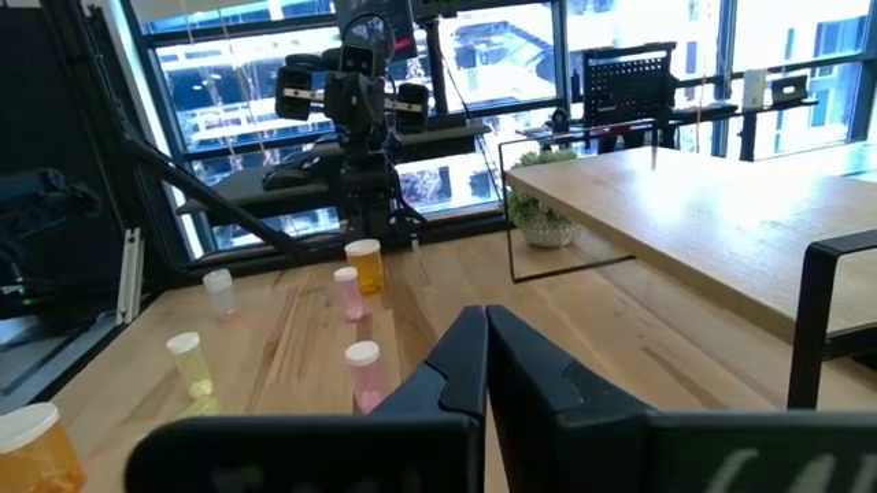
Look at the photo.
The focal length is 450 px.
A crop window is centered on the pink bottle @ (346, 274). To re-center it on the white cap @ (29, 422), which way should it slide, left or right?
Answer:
left
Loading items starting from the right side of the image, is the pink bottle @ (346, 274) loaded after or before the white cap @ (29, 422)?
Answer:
before
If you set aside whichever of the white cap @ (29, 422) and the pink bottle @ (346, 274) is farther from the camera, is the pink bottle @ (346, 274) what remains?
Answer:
no
